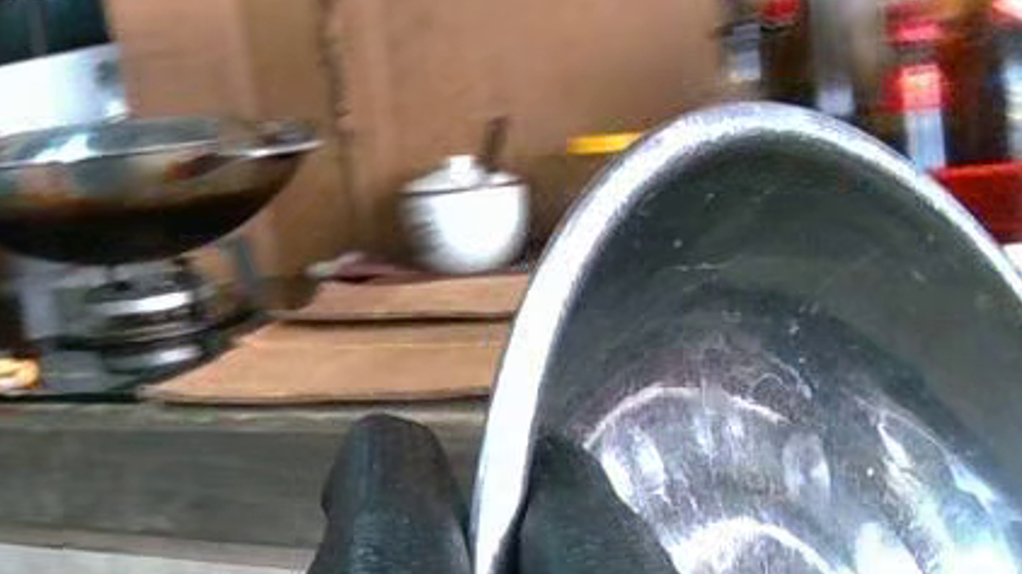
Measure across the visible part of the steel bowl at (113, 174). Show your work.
True size ≈ 11.8 cm
Opposite edges: (109, 121), (121, 263)
Size in the image = √((121 − 109)² + (263 − 121)²) = 143 px
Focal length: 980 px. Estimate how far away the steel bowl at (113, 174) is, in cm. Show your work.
Distance = focal length × true size / size in the image = 980 × 11.8 / 143 = 80.9 cm
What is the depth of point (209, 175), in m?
0.77
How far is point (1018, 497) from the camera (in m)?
0.17
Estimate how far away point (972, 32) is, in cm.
69.6
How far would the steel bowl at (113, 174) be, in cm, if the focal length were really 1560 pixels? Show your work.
Distance = focal length × true size / size in the image = 1560 × 11.8 / 143 = 128.7 cm
